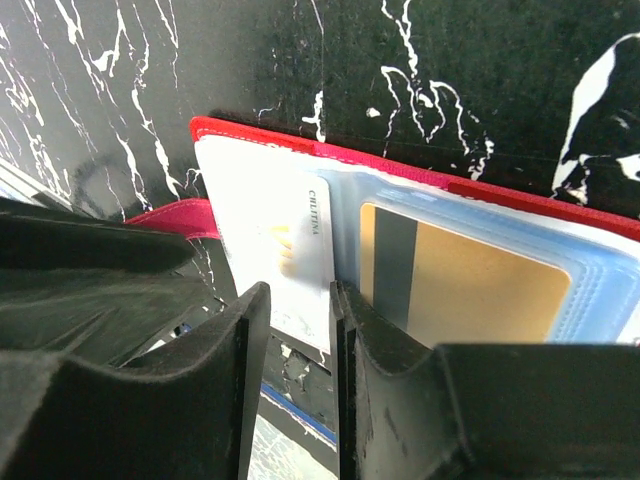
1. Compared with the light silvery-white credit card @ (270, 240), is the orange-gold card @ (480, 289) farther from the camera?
No.
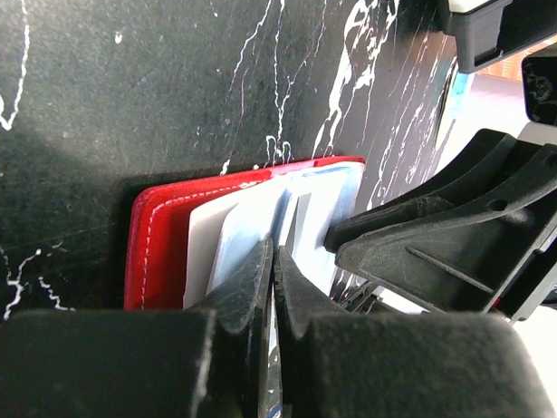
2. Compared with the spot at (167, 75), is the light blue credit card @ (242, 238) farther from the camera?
Yes.
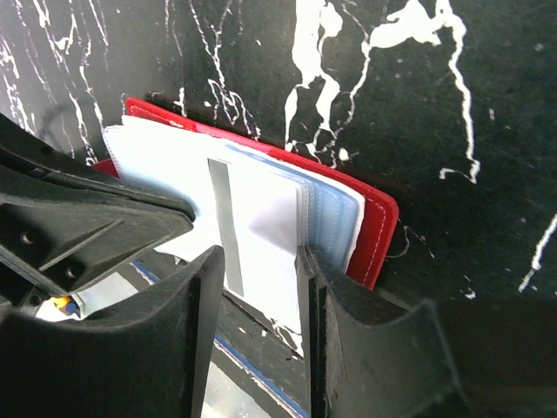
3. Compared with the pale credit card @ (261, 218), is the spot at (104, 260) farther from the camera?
Yes.
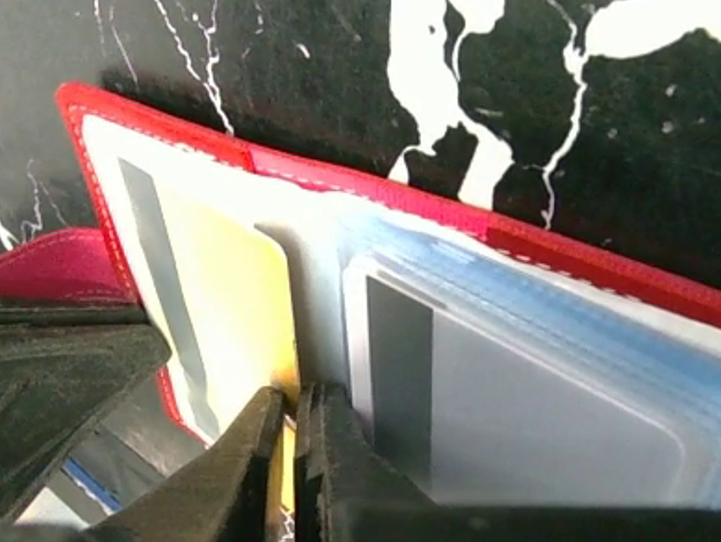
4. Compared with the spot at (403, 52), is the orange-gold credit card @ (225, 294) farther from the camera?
Yes.
